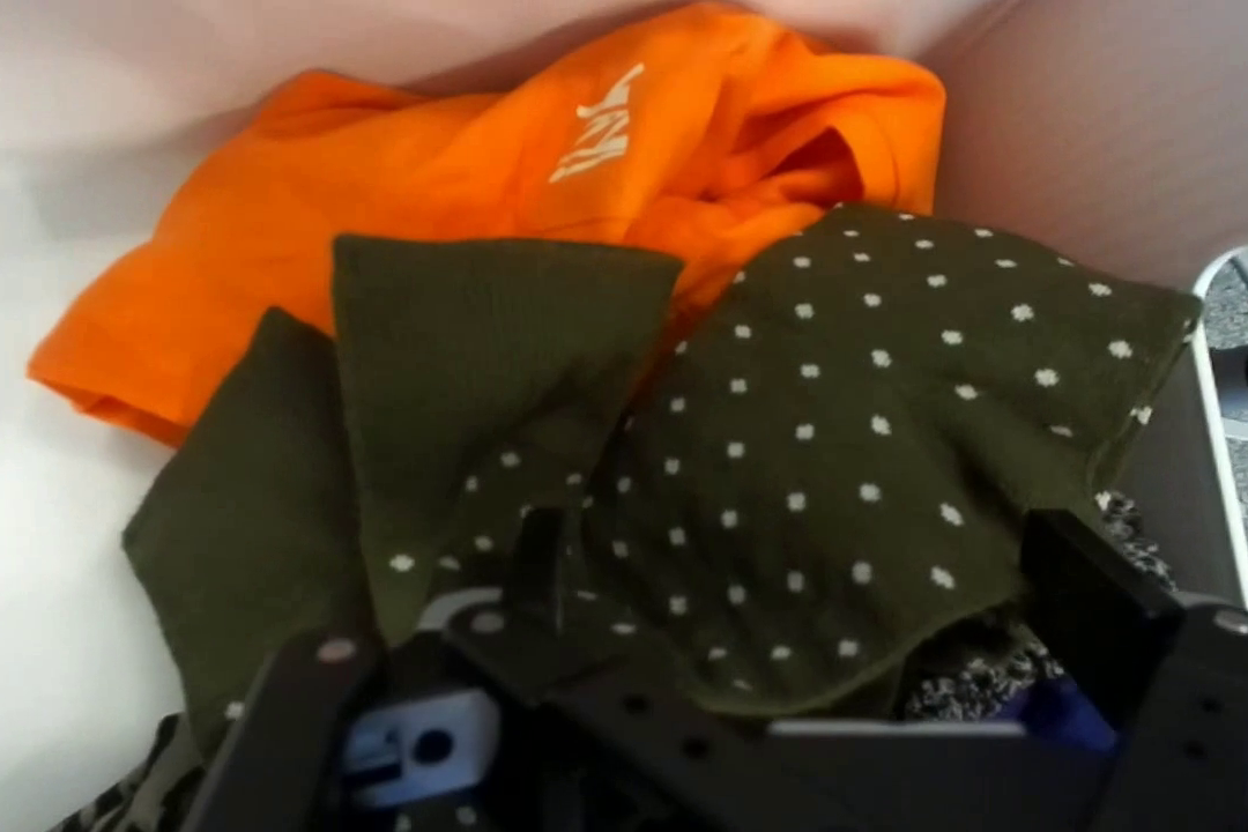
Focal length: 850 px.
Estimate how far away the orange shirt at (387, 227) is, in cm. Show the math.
Real size ≈ 22.3 cm
Edges: (79, 295), (945, 105)
Size in the image = √((945 − 79)² + (295 − 105)²) = 887 px
Depth = focal length × real size ÷ size in the image = 850 × 22.3 ÷ 887 = 21.4 cm
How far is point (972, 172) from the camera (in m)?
0.251
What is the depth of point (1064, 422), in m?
0.167
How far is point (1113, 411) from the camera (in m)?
0.167
